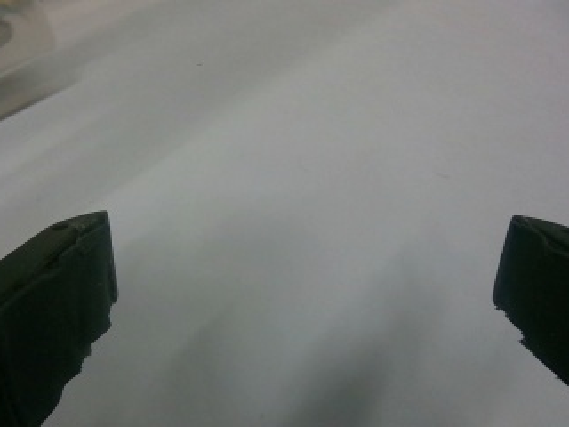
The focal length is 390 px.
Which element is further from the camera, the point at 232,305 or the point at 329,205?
the point at 329,205

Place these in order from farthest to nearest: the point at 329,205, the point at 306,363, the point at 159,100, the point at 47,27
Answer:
the point at 47,27 > the point at 159,100 > the point at 329,205 > the point at 306,363

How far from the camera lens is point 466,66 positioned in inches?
8.60

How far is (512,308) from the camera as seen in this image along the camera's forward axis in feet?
0.274

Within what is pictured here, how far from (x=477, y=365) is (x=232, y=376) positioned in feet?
0.264

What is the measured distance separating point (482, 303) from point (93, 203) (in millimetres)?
149

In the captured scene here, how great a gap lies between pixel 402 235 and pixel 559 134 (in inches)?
4.35

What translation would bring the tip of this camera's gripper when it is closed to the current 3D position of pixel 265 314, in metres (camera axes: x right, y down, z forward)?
(-0.011, 0.026, 0.016)

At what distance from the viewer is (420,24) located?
23.8 cm

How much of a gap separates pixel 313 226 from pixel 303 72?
94mm

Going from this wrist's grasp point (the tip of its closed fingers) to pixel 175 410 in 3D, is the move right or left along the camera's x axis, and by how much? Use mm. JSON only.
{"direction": "left", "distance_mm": 37}

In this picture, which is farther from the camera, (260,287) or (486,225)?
(486,225)

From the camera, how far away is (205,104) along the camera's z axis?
0.593 feet

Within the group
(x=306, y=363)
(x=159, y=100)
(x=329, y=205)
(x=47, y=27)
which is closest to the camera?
(x=306, y=363)

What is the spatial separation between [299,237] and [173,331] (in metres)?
0.056

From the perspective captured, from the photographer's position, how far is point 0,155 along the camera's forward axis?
0.500 feet

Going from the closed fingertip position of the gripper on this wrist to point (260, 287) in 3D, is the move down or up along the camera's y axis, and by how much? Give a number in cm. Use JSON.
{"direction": "down", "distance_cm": 1.8}

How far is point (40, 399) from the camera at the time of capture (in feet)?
0.201

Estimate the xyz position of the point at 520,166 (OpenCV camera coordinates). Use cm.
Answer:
(10.8, -2.2, 18.1)

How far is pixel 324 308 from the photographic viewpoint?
13.4 cm

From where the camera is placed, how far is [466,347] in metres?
0.132

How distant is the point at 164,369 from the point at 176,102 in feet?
0.390

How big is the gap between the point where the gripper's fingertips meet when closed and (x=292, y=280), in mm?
29

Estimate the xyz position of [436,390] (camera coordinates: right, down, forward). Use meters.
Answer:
(0.048, 0.056, 0.123)

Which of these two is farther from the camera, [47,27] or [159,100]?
[47,27]

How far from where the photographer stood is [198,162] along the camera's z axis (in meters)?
0.161

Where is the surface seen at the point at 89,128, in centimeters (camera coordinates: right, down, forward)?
(-8.5, -3.7, 16.5)
